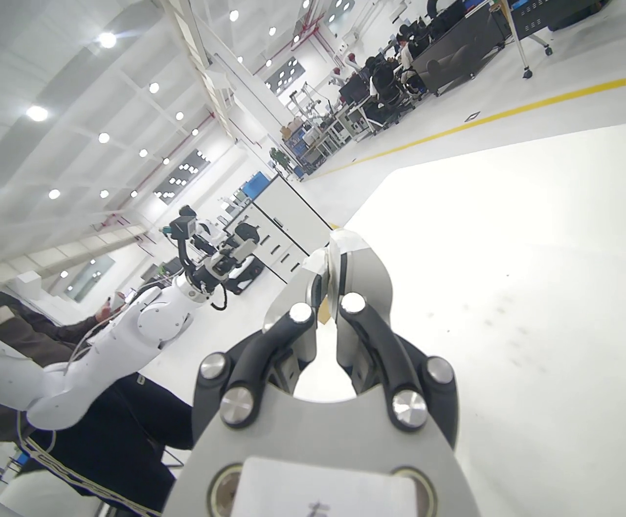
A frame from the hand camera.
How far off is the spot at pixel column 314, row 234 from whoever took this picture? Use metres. Estimated at 2.242 metres.
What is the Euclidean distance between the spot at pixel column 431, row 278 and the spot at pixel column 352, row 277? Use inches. 10.0 inches
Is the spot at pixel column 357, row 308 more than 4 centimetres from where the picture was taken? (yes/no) Yes
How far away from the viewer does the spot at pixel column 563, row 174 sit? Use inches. Maybe 10.3 inches.
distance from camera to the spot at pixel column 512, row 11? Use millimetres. Approximately 1553 millimetres.
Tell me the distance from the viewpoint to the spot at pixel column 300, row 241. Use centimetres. The spot at pixel column 300, row 241 sits about 221.2 centimetres away.
